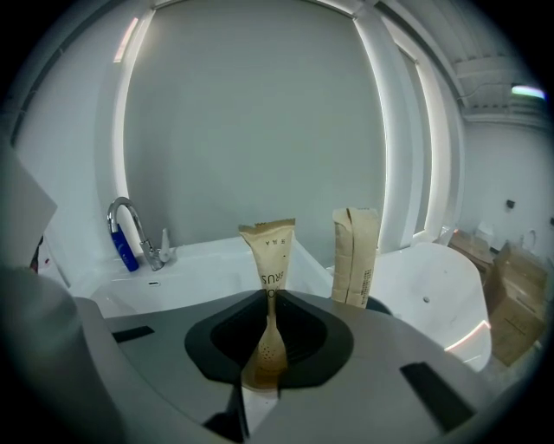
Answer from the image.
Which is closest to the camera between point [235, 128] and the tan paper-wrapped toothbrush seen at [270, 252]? tan paper-wrapped toothbrush seen at [270, 252]
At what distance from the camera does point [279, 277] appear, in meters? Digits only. 0.106
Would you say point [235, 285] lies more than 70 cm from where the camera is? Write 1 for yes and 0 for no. 0
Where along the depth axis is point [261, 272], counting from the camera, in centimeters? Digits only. 10.5
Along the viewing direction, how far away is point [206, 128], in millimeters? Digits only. 420
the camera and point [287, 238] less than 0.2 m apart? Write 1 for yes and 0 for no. 1
